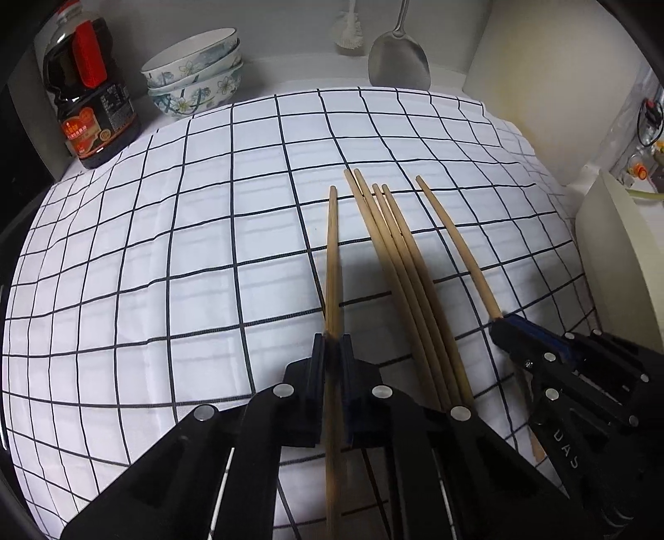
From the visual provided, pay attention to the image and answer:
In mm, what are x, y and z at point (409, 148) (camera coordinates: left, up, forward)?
(-76, 125, 217)

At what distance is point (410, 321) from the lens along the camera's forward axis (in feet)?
0.453

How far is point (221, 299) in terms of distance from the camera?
0.139 metres

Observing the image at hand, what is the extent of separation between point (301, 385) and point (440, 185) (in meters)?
0.195

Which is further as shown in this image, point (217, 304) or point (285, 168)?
point (285, 168)

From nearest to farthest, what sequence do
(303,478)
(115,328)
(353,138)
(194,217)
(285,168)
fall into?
(303,478) < (115,328) < (194,217) < (285,168) < (353,138)

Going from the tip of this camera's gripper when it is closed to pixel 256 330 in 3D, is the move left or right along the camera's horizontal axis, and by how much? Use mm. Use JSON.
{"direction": "left", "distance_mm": 41}

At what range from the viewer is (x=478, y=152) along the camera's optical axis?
0.766 feet

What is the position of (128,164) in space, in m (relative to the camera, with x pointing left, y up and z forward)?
(0.208, 0.115, 0.179)

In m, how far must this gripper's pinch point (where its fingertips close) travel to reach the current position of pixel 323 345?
0.021

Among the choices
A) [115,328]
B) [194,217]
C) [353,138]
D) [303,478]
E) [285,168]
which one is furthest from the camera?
[353,138]

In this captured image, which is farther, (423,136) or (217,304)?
(423,136)

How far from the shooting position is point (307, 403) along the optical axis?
0.246 ft

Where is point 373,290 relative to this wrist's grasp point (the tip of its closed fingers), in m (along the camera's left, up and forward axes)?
(-0.025, 0.027, 0.018)

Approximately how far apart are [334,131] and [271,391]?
226 mm

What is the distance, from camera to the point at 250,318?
0.445 ft

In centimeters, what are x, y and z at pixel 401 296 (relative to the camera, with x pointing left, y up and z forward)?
(-4.1, -1.1, 14.5)

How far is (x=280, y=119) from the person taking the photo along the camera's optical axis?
21.0cm

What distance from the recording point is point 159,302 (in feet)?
0.436

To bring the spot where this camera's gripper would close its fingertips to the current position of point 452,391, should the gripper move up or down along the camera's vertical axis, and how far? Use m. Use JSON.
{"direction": "down", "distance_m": 0.029}

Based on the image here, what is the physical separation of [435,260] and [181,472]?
0.564 ft

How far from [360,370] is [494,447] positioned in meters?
0.057

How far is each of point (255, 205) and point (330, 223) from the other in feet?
0.184

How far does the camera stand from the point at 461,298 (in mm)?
150

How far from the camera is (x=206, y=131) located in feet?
0.646

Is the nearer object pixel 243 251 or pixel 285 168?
pixel 243 251

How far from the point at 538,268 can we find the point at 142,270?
31.3 cm
